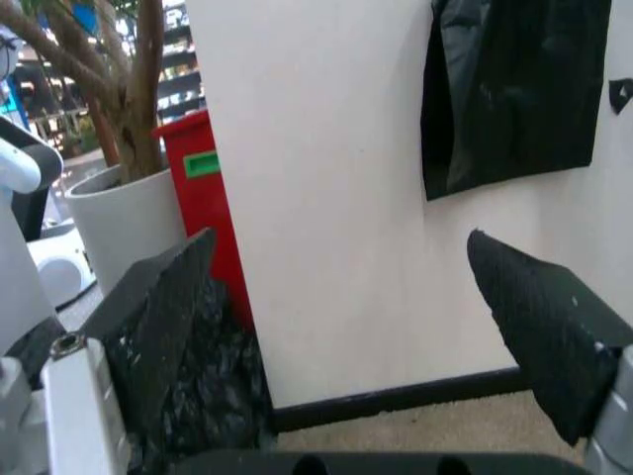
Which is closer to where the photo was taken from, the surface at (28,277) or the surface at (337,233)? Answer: surface at (337,233)
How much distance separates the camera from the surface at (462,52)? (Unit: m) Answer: 0.467
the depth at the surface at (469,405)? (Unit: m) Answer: 0.758
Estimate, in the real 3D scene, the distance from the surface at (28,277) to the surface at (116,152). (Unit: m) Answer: 0.502
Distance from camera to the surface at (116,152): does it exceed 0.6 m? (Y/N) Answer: Y
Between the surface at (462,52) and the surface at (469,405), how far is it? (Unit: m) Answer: 0.600
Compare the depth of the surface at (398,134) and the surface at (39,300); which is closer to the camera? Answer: surface at (398,134)
